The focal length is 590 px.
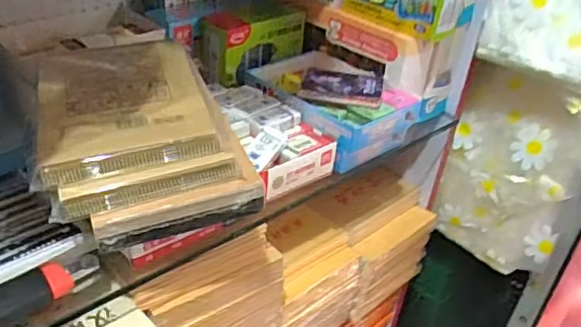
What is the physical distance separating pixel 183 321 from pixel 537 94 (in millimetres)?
501

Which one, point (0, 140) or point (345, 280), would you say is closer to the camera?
point (0, 140)

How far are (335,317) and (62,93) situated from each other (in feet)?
1.538

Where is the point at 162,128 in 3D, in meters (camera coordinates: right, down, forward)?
(-0.097, -0.025, 0.447)

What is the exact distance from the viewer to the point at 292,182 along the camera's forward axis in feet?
1.906

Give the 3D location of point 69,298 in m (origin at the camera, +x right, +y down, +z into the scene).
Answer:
(-0.188, 0.114, 0.485)

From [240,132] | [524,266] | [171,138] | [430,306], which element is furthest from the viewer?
[430,306]

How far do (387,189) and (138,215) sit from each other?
0.488 m

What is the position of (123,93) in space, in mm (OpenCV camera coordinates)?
(-137, -55, 488)

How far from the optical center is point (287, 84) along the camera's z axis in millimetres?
693

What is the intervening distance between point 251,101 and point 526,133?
1.190ft

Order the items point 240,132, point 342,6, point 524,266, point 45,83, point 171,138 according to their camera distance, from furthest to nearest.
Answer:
point 524,266, point 342,6, point 240,132, point 45,83, point 171,138

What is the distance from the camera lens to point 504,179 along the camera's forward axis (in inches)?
30.55

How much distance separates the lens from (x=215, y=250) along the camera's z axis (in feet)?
1.753

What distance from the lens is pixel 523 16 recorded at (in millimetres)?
680

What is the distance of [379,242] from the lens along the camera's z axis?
0.770 m

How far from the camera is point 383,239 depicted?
774 mm

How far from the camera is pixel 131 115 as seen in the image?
460 mm

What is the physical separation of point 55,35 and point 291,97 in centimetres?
26.8

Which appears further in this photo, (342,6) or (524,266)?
(524,266)

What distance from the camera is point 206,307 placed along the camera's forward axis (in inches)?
21.68

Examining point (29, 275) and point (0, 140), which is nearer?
point (29, 275)

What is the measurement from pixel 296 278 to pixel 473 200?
288 millimetres
